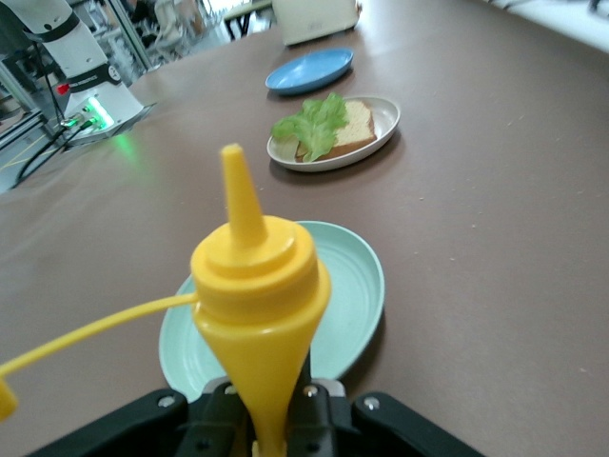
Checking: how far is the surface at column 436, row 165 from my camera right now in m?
0.433m
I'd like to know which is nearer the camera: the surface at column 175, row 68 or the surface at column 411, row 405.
the surface at column 411, row 405
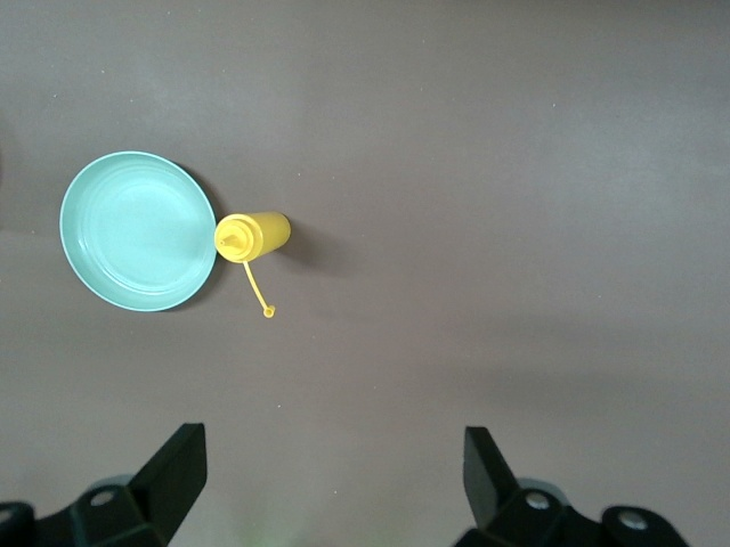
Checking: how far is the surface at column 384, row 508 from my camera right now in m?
0.630m
